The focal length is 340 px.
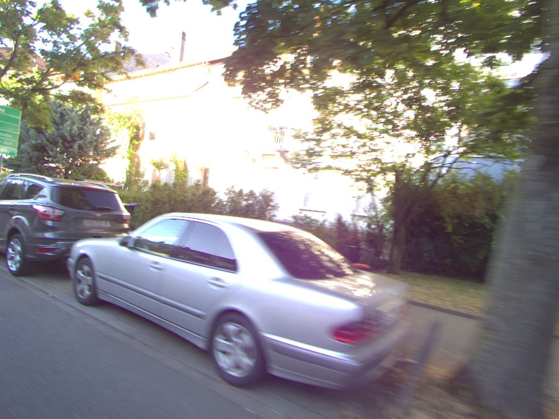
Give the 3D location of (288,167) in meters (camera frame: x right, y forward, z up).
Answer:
(0.44, 17.77, 2.10)

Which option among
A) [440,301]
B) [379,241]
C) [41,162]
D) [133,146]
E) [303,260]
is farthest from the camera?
[133,146]

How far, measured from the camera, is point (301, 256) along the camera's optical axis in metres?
3.41

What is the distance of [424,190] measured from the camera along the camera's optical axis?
1138 centimetres

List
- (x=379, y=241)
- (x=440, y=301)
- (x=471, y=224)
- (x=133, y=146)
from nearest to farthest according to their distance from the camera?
(x=440, y=301) < (x=471, y=224) < (x=379, y=241) < (x=133, y=146)

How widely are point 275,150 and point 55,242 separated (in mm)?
12583

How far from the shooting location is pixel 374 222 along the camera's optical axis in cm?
1224

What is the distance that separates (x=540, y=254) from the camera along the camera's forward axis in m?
2.62

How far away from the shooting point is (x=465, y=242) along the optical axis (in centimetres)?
1069

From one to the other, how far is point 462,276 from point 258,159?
1114 cm

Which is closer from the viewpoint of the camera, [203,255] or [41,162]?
[203,255]

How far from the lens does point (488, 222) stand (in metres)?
10.2

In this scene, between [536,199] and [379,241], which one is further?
[379,241]

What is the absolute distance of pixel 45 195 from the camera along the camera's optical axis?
5713 millimetres

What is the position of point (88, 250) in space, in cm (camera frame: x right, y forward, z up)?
(-258, 461, -54)

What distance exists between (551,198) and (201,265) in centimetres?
427

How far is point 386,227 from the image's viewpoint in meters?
13.6

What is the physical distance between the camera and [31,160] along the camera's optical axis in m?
15.4

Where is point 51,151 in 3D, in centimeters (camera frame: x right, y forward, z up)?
(-1038, 1560, 254)

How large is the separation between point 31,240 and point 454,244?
10422 mm

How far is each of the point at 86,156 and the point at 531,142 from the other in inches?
702

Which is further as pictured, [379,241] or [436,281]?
[379,241]

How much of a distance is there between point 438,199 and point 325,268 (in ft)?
24.9
